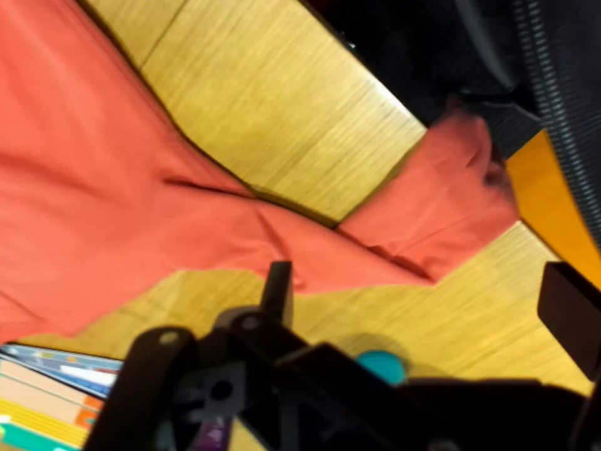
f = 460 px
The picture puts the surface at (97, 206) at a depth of 49 cm.
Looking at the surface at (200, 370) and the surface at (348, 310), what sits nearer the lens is the surface at (200, 370).
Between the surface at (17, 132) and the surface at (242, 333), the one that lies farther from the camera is the surface at (17, 132).
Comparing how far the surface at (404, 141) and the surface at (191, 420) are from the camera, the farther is the surface at (404, 141).
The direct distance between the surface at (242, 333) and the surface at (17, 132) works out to 44 cm.
